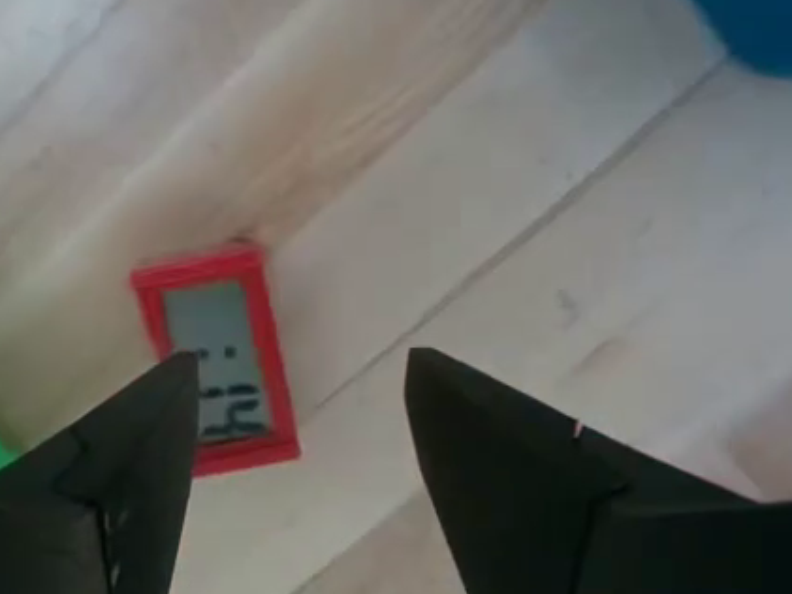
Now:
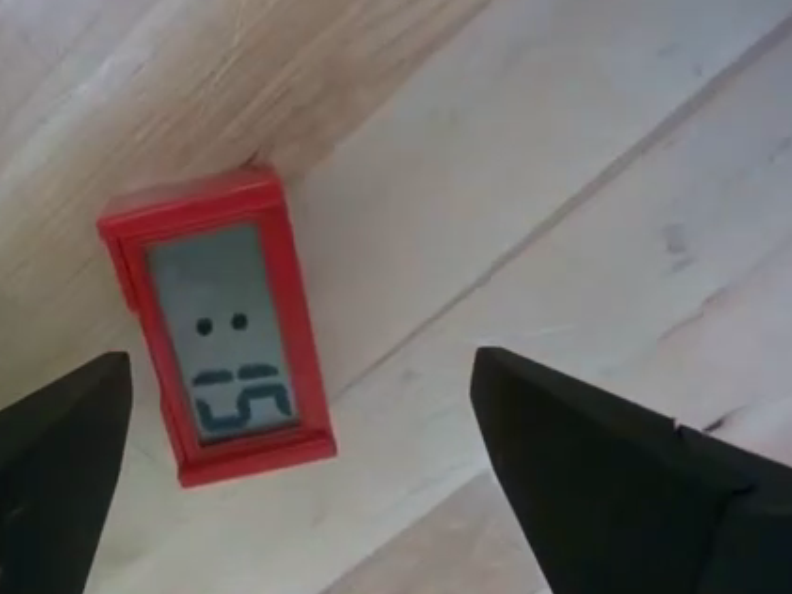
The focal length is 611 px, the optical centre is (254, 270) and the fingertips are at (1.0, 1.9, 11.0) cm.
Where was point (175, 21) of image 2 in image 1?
[188, 141]
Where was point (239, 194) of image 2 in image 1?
[228, 259]
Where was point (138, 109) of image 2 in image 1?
[161, 199]
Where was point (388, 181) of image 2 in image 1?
[341, 252]
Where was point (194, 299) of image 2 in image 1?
[196, 334]
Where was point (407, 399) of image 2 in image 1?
[361, 417]
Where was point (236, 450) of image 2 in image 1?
[224, 450]
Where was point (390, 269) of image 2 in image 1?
[345, 317]
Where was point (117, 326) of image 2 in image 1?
[140, 354]
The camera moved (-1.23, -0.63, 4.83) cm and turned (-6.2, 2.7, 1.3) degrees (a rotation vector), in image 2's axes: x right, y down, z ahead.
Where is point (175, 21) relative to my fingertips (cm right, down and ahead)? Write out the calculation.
Same point in image 1: (188, 141)
Lens distortion: small
With the camera's turn undone = (188, 141) rotated by (6.2, -2.7, -1.3) degrees = (152, 71)
Parallax in y = 71 - 21 = 50 px
Pixels from centre = 71 - 270 = -199 px
Depth = (focal length * move down - pixels from centre * move ahead) / parallax = (611 * (-0.63) - (-199) * 4.83) / 50 = (-384.93 - (-961.17)) / 50 = 576.24 / 50 = 11.5 cm
Right of the camera = (x - centre x) * depth / focal length = (175 - 254) * 11.5 / 611 = -1.5 cm
Down from the camera = (y - centre y) * depth / focal length = (21 - 270) * 11.5 / 611 = -4.7 cm
Offset = (right, down, depth) - fingertips = (-1.5, -4.7, 11.5) - (1.0, 1.9, 11.0) = (-2.5, -6.6, 0.5) cm
If I closed now, would that point be between the fingertips? no
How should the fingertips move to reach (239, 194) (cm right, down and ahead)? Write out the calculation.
Same point in image 1: (228, 259)
Lens distortion: small
With the camera's turn undone = (228, 259) rotated by (6.2, -2.7, -1.3) degrees = (198, 193)
Parallax in x = 198 - 239 = -41 px
Pixels from centre = 198 - 254 = -56 px
Depth = (focal length * move right - pixels from centre * move ahead) / parallax = (611 * (-1.23) - (-56) * 4.83) / (-41) = (-751.53 - (-270.48)) / (-41) = -481.05 / (-41) = 11.7 cm
Right of the camera = (x - centre x) * depth / focal length = (239 - 254) * 11.7 / 611 = -0.3 cm
Down from the camera = (y - centre y) * depth / focal length = (194 - 270) * 11.7 / 611 = -1.5 cm
Offset = (right, down, depth) - fingertips = (-0.3, -1.5, 11.7) - (1.0, 1.9, 11.0) = (-1.3, -3.4, 0.7) cm
If I closed now, would that point be between the fingertips? no
